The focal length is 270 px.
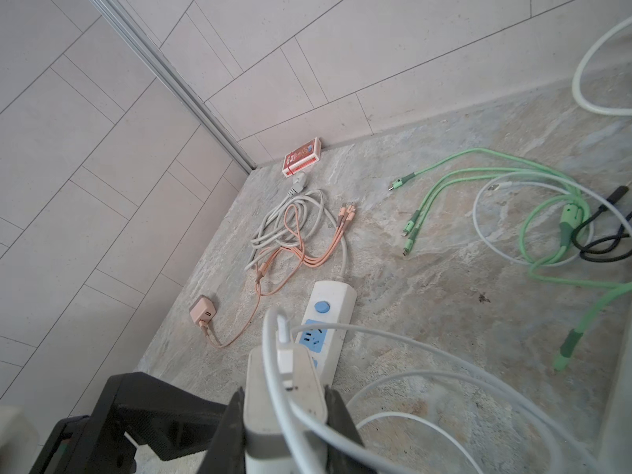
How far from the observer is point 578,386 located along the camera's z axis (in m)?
0.208

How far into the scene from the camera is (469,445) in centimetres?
21.5

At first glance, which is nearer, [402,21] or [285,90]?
[402,21]

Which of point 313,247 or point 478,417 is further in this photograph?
point 313,247

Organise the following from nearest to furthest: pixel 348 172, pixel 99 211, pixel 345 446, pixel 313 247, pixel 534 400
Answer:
pixel 345 446 → pixel 534 400 → pixel 313 247 → pixel 348 172 → pixel 99 211

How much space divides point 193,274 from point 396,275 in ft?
1.624

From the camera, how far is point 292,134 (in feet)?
2.151

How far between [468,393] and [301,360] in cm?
21.5

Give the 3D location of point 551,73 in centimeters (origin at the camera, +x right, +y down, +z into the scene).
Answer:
(29.6, -19.4, 39.0)

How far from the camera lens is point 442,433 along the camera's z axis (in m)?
0.226

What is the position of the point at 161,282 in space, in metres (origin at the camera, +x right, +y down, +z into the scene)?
(-0.400, 0.109, 0.640)

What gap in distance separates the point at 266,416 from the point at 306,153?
22.50 inches

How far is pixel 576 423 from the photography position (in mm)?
197

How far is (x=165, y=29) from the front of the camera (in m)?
0.561

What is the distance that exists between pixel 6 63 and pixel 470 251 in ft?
2.652

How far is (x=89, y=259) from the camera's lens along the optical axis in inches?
20.97

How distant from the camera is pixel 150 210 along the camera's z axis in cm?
62.6

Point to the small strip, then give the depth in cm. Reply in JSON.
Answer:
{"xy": [332, 346], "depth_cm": 29.8}
